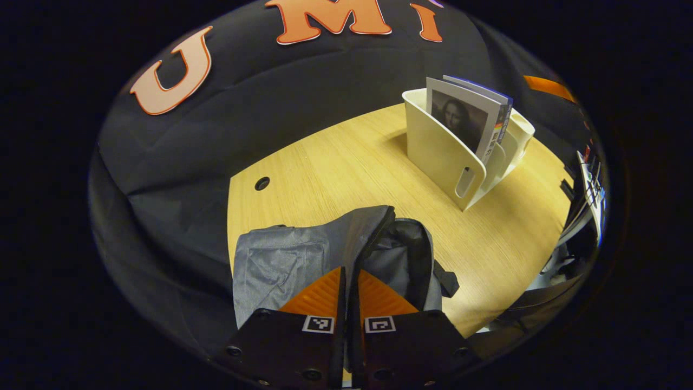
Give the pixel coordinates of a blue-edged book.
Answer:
(509,103)

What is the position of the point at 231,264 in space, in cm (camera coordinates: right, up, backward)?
(-28.1, -18.5, -33.2)

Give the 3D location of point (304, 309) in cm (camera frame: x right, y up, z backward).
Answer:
(-2.3, -7.0, -7.6)

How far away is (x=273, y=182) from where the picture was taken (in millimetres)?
473

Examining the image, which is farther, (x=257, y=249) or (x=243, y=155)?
(x=243, y=155)

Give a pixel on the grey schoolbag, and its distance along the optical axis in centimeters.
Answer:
[303, 260], 28.6 centimeters

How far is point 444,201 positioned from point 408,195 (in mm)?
83

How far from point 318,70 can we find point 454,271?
25.91 inches

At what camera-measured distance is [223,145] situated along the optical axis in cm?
44.5

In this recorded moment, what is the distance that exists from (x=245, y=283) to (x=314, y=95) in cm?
59.4

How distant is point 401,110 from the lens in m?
0.567

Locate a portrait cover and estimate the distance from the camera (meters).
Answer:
(460,119), 0.230 meters

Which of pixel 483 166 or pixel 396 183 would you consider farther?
pixel 396 183

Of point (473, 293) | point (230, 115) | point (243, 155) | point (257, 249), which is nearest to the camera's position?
point (473, 293)

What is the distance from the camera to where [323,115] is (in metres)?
0.526

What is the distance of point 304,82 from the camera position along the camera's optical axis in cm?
39.8

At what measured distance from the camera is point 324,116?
0.530 m

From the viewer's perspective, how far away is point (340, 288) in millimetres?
102

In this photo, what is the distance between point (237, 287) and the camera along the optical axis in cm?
24.8

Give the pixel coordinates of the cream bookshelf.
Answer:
(444, 152)

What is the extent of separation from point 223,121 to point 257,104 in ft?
0.397
